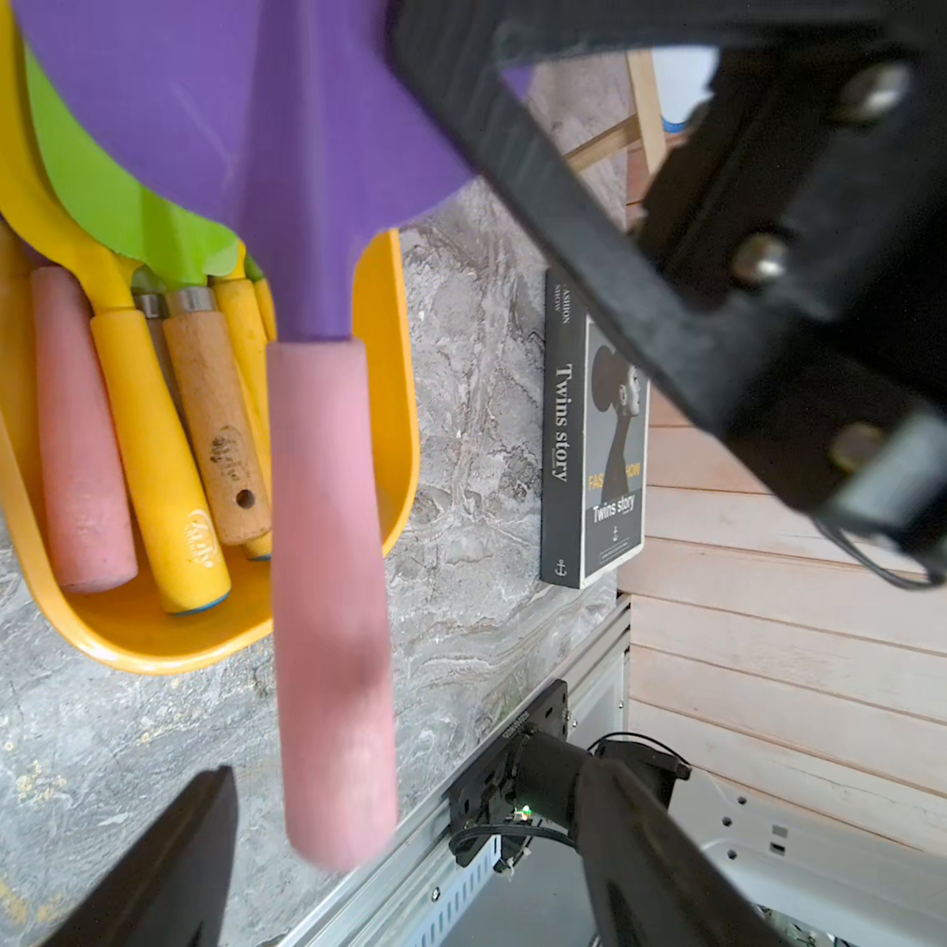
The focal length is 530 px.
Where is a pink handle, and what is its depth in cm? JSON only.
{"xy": [327, 575], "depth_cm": 8.6}
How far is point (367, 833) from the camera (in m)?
0.10
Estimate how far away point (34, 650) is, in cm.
19.6
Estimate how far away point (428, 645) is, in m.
0.38
